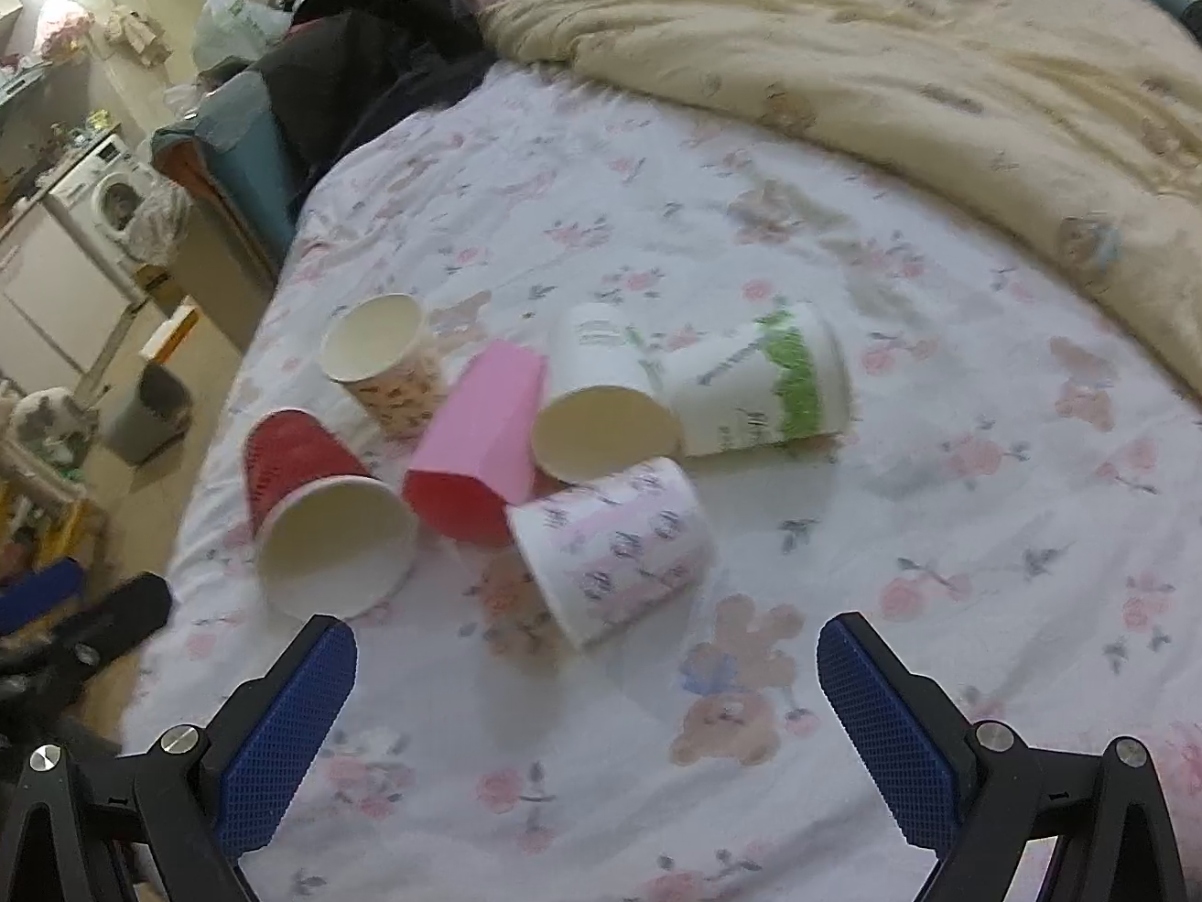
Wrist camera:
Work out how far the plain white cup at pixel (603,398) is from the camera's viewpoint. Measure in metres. 0.258
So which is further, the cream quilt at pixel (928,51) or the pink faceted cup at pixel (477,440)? cream quilt
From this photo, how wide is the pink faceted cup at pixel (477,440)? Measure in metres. 0.057
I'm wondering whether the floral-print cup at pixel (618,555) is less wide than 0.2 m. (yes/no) yes
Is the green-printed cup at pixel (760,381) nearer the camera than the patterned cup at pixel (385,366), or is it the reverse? green-printed cup
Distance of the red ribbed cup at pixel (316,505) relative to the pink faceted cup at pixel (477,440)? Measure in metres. 0.083
